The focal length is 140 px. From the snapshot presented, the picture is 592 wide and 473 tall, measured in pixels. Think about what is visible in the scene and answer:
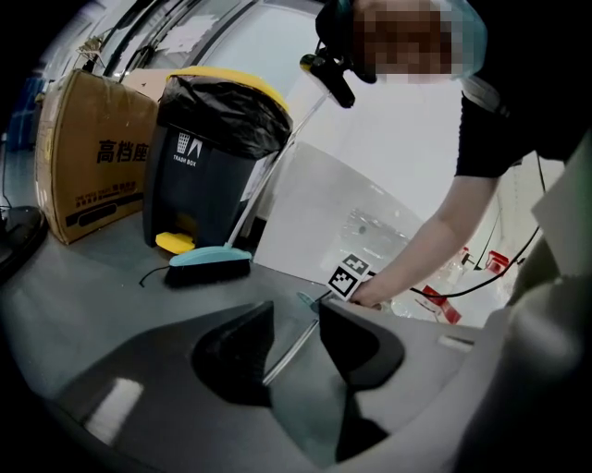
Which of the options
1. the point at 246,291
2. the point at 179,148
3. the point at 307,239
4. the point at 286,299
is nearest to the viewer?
the point at 179,148

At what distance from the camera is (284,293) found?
491 millimetres

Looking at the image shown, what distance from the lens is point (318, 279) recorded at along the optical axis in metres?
0.638

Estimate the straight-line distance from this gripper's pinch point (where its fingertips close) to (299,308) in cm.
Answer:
39.9

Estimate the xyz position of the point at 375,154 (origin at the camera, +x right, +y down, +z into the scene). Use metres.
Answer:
(0.407, -0.432, 0.630)

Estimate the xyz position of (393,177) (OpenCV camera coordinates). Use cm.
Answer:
(55.1, -33.5, 68.7)

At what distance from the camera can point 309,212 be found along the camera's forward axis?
0.504 meters

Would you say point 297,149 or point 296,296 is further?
point 296,296

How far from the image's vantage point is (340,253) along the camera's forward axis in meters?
0.591

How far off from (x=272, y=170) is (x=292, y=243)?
0.280m

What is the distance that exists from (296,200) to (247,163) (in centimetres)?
21.7

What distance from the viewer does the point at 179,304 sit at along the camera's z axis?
0.267 m

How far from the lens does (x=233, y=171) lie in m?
0.302

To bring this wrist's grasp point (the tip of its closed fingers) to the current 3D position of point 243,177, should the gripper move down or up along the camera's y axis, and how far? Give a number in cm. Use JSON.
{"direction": "up", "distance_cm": 19.9}

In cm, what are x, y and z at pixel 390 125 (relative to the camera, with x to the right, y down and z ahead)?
(51.0, -61.2, 56.8)

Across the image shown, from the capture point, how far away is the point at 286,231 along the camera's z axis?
1.726 feet

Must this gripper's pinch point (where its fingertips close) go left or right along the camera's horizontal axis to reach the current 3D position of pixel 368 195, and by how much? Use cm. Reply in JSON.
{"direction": "right", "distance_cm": 26.1}

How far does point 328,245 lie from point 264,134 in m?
0.449

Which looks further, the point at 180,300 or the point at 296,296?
the point at 296,296

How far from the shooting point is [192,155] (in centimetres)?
26.3

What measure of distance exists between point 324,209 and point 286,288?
13.18 inches

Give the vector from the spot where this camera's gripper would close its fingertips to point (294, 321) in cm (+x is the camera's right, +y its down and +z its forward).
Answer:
(-2.0, 21.6, 28.2)

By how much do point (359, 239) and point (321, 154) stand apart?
37.2cm

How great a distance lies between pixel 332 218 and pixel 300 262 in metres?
0.230

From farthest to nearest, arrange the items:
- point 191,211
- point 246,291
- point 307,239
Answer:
point 307,239 → point 246,291 → point 191,211

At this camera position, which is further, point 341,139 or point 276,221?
point 341,139

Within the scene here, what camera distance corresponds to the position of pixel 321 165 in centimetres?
44.3
